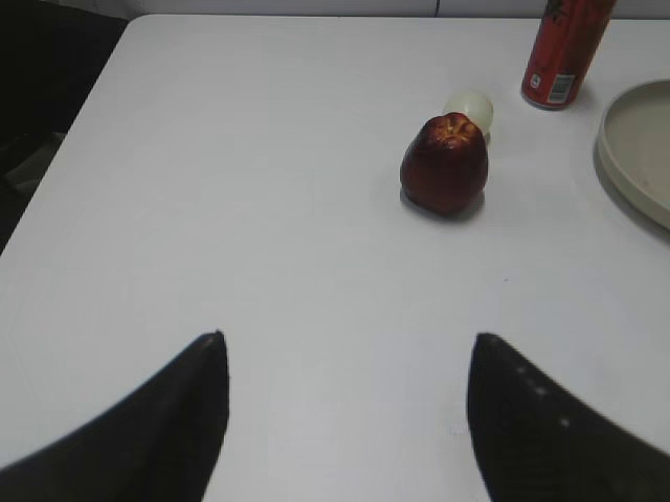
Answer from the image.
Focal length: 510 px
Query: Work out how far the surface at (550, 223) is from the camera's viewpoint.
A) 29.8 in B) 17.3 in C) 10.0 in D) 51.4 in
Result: B) 17.3 in
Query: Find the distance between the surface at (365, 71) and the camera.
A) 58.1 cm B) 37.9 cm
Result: A) 58.1 cm
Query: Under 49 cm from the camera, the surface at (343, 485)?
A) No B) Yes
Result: B) Yes
